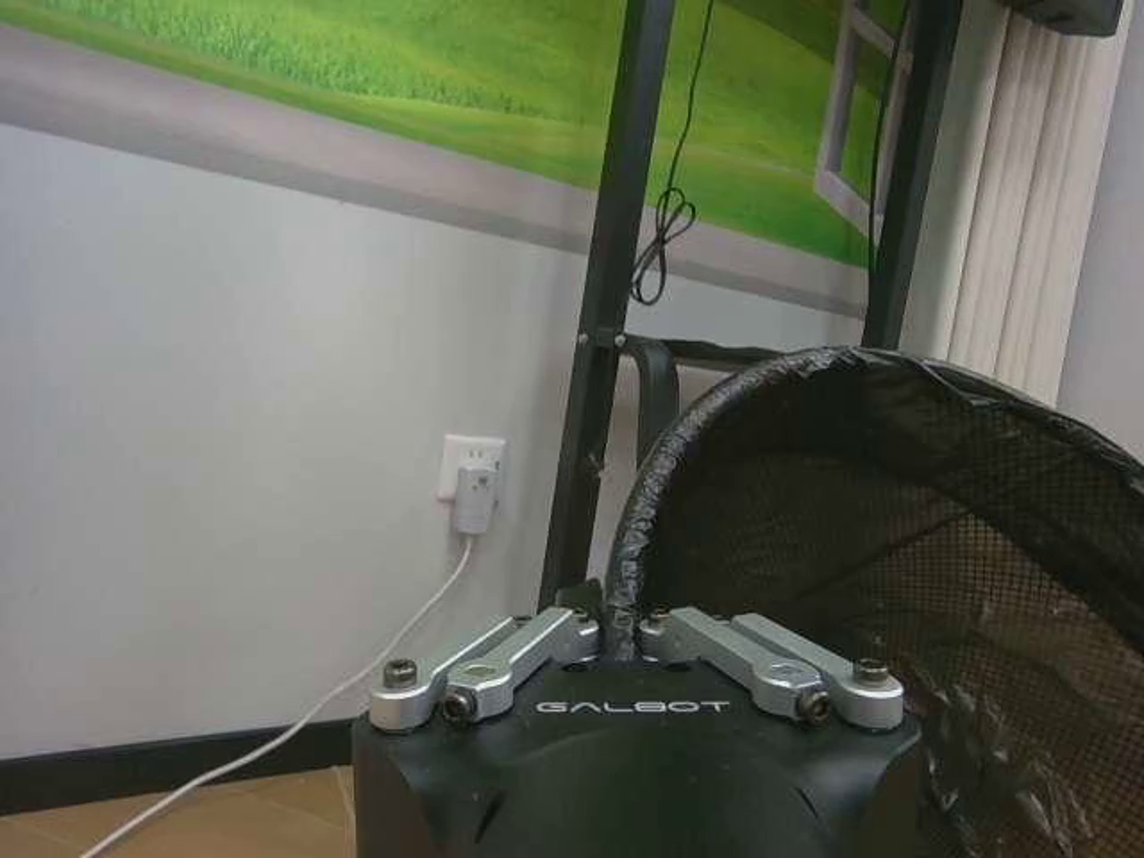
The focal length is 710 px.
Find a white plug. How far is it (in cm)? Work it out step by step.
Pixel: (474, 501)
Edge pixels: (471, 532), (479, 465)
Span in the image = √((479 - 471)² + (532 - 465)²) = 67 px
Actual span ≈ 8.6 cm
Depth = focal length · actual span / span in the image = 710 · 8.6 / 67 = 91.1 cm
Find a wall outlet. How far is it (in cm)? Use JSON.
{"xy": [462, 447], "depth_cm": 89.9}
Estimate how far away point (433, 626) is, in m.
0.926
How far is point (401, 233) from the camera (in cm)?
82.4
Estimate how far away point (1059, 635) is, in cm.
25.1
